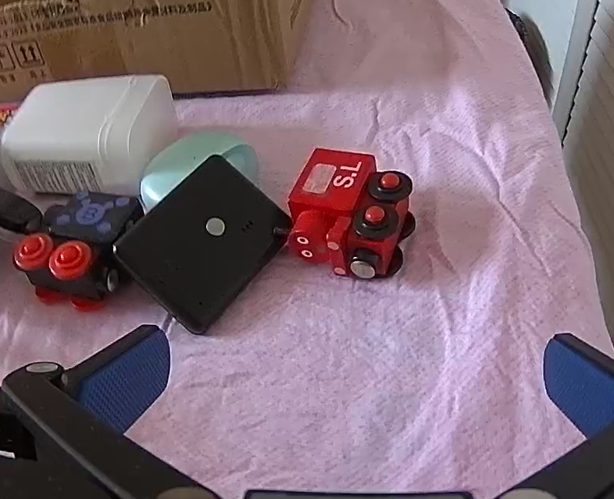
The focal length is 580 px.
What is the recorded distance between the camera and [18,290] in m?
0.254

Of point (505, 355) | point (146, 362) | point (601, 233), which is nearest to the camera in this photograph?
point (146, 362)

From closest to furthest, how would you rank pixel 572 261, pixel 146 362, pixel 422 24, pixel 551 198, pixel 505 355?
pixel 146 362 → pixel 505 355 → pixel 572 261 → pixel 551 198 → pixel 422 24

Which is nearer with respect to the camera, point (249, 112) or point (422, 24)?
point (249, 112)

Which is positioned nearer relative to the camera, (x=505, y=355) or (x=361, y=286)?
(x=505, y=355)

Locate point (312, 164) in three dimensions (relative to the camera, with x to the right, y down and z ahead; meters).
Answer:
(0.002, -0.037, 0.255)

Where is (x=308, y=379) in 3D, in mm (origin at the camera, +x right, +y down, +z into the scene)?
(0, 49, 215)

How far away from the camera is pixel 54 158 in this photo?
10.60 inches

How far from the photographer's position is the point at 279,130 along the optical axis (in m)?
0.313

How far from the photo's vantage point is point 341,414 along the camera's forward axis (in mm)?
205

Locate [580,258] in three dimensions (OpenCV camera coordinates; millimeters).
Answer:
(121, 6, 238)

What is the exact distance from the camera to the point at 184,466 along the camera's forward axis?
0.195 metres

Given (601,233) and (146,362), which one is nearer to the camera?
(146,362)

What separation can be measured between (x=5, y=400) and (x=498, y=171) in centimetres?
24.2

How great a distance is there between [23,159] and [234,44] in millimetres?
130

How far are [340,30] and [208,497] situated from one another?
370 millimetres

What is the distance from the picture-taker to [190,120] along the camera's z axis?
12.74 inches

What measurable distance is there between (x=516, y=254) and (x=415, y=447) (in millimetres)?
95

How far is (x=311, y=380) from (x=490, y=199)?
0.387ft

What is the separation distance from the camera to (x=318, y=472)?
0.190 meters

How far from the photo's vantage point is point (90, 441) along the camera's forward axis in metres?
0.072

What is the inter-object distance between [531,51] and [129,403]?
1046 mm

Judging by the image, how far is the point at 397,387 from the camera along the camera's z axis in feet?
0.685
